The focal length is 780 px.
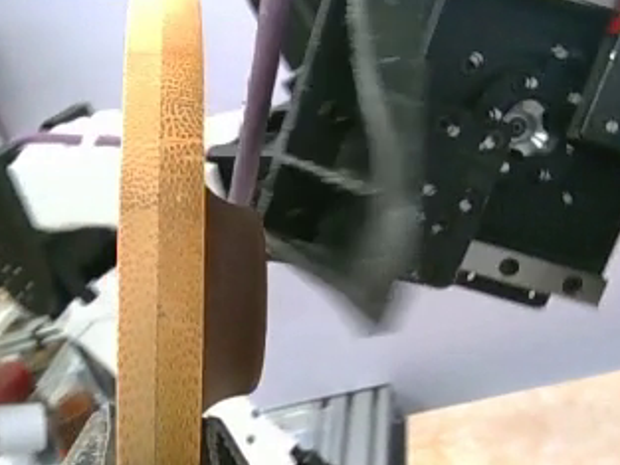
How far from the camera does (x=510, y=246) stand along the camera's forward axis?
24.3 centimetres

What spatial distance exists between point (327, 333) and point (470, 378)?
16.2cm

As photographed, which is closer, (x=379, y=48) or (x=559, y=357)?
(x=379, y=48)

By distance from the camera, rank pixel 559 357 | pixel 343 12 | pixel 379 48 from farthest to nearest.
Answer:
1. pixel 559 357
2. pixel 343 12
3. pixel 379 48

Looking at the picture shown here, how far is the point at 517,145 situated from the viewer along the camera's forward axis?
0.772ft

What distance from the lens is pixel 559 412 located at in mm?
753

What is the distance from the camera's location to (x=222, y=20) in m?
0.73

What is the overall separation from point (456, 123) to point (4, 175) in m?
0.33

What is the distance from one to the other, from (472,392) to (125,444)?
0.82 metres

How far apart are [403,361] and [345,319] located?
81 millimetres

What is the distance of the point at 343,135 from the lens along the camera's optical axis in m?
0.21

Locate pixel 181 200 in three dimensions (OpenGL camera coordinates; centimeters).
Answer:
(-1.8, 0.4, -10.5)

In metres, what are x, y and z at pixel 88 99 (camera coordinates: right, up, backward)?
(-0.222, 0.133, -0.772)

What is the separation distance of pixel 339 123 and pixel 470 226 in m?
0.05

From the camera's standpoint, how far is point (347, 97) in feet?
0.70

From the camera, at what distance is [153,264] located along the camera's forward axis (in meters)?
0.10

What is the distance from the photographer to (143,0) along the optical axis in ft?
0.40

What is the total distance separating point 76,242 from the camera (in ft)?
1.70

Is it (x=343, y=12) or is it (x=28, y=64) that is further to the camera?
(x=28, y=64)

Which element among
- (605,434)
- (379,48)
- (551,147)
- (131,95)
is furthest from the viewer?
(605,434)

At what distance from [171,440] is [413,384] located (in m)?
0.81

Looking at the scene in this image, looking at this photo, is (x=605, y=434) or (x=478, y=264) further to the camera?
(x=605, y=434)

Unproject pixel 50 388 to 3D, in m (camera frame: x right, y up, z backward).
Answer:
(-0.324, -0.194, -0.927)
